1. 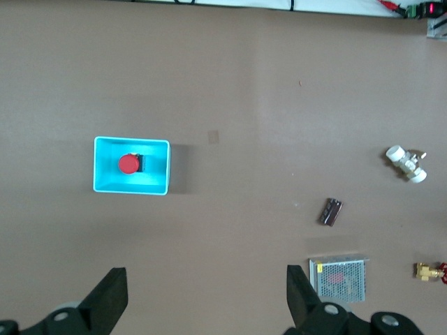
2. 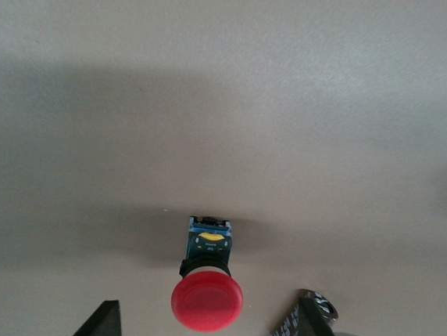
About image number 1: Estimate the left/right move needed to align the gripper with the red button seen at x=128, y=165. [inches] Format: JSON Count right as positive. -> {"right_in": -7.0}
